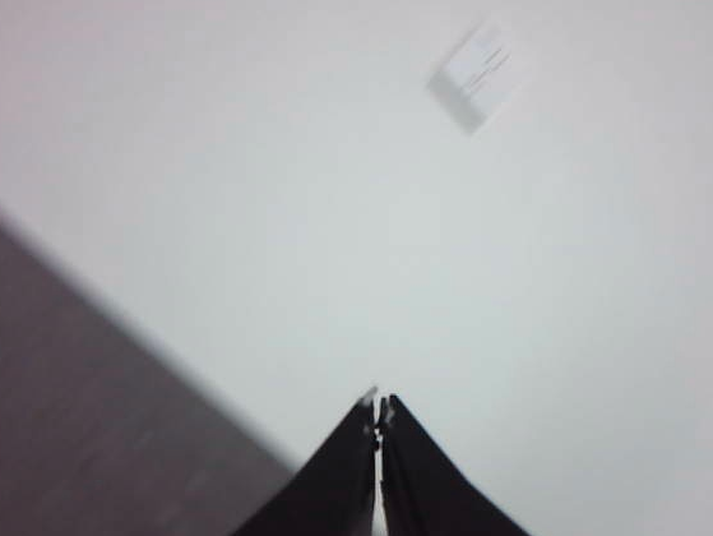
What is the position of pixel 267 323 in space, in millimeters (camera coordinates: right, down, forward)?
(-112, 70, 730)

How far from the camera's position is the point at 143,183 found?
68.6 cm

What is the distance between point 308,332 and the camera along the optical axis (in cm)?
73.8

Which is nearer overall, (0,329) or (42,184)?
(0,329)

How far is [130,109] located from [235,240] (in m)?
0.185

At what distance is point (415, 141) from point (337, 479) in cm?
63.5

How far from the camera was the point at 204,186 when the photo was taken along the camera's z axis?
2.268 ft

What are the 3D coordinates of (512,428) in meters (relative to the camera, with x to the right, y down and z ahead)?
(0.215, 0.221, 0.791)

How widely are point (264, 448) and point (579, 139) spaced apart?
542 mm

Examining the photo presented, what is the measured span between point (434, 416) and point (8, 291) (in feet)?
1.689

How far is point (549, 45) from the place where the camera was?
2.182 feet

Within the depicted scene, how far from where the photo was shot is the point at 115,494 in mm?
444

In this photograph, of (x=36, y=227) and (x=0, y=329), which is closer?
(x=0, y=329)

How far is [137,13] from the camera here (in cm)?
65.0

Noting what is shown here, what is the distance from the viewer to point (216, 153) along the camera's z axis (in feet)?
2.247

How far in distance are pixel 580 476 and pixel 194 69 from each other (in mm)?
742

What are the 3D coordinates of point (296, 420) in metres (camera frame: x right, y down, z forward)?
(-0.079, 0.201, 0.762)

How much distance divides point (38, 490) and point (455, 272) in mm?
499

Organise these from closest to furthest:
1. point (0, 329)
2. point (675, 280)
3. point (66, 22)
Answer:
point (0, 329) → point (66, 22) → point (675, 280)

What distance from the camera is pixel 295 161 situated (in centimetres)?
69.1

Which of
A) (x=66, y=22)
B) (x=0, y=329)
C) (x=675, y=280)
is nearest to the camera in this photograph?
(x=0, y=329)

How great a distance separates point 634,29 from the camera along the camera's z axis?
0.665m

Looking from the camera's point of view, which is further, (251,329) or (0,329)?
(251,329)
